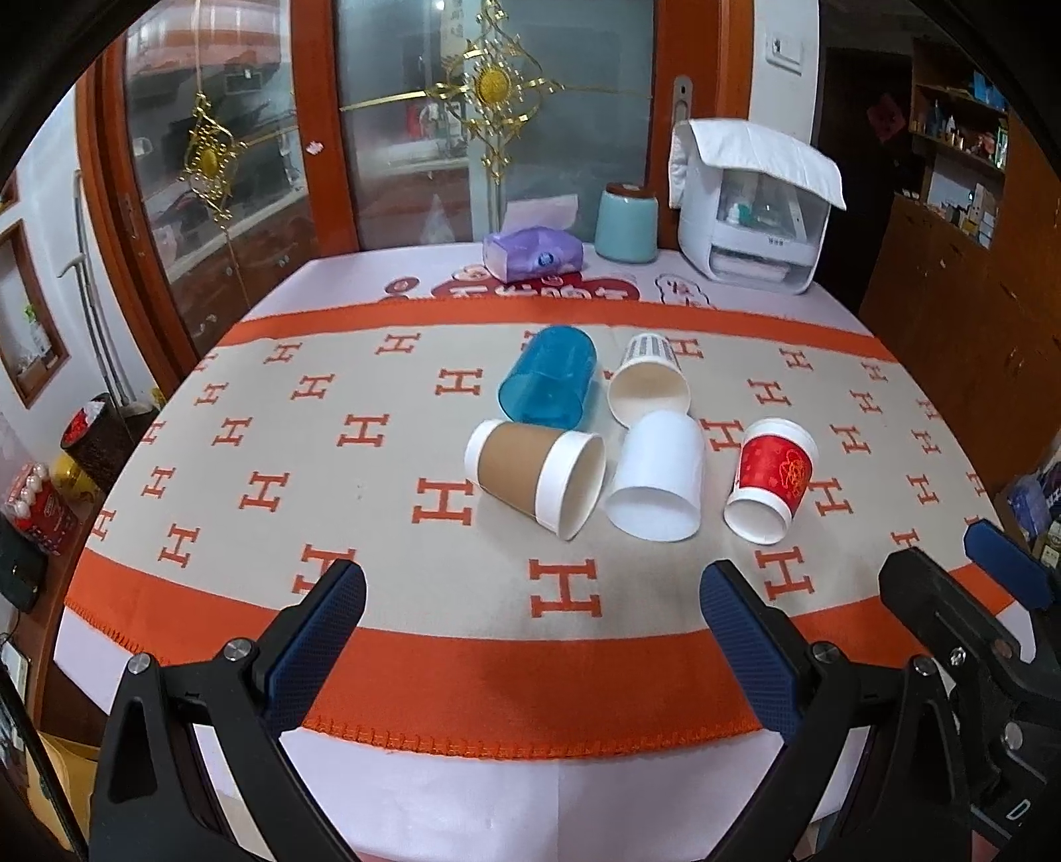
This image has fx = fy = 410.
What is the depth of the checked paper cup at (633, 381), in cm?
34.9
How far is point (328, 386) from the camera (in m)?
0.408
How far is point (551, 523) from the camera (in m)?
0.254
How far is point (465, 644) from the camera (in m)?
0.231
